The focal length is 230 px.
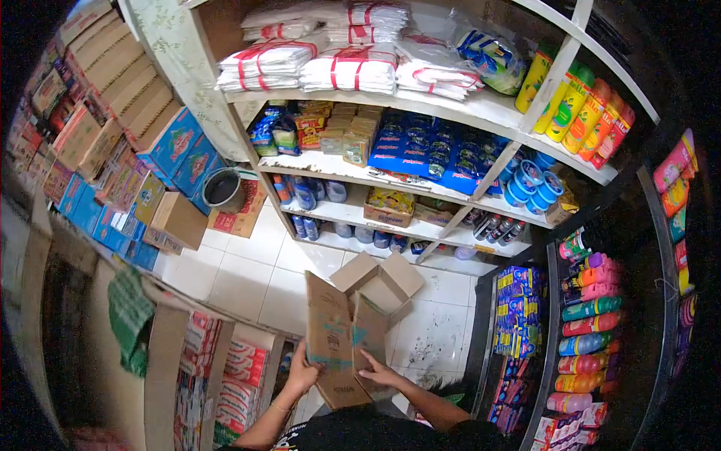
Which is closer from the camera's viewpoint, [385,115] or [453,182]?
[453,182]

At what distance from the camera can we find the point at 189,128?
1151mm

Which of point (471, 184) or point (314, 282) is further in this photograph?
point (471, 184)

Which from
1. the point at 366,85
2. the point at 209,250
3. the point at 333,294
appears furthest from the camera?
the point at 209,250

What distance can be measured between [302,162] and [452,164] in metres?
0.530

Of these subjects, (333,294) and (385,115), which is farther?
(385,115)

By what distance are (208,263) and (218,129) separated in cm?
109.5

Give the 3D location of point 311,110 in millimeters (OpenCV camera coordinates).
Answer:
(-136, -415, 710)

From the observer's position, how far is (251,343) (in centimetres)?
73.0

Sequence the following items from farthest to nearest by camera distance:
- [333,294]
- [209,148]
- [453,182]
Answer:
1. [209,148]
2. [453,182]
3. [333,294]

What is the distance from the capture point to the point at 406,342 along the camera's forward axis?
1197 mm

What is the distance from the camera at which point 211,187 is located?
1479 millimetres

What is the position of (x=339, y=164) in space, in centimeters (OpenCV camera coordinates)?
(-4.3, -23.7, 78.9)

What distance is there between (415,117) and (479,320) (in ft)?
3.706

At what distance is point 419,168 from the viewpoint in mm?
719

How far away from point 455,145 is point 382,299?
0.779 meters

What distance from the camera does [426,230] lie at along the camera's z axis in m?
1.022

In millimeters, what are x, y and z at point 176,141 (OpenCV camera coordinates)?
(-1116, -577, 1084)

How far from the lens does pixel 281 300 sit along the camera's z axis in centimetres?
136.5

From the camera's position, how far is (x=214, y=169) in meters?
1.488

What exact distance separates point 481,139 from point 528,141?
313mm

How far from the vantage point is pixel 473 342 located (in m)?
1.119

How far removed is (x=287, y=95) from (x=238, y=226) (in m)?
1.299
